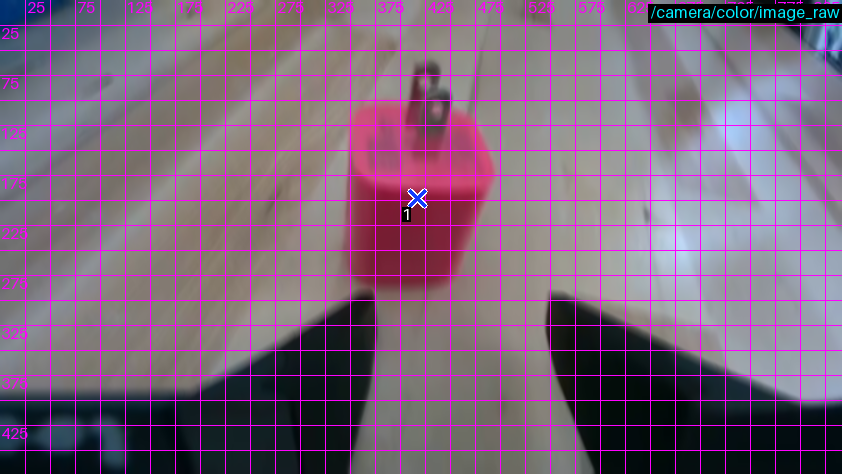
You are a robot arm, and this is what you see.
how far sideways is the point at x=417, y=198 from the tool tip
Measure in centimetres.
1.1 left

